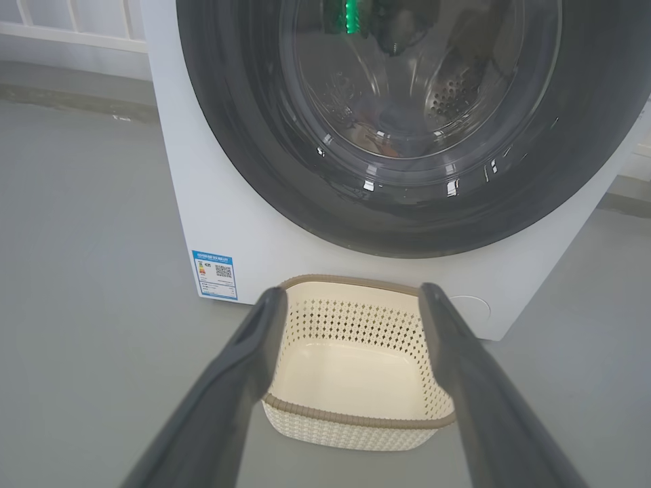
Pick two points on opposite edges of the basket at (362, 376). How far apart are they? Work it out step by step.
Physical span ≈ 22.0 cm
Endpoints: (353, 448), (375, 281)
Span in pixels = sqrt((375 - 353)^2 + (448 - 281)^2) = 168 px
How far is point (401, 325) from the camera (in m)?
0.538
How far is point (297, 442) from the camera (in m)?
0.420
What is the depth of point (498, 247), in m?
0.478
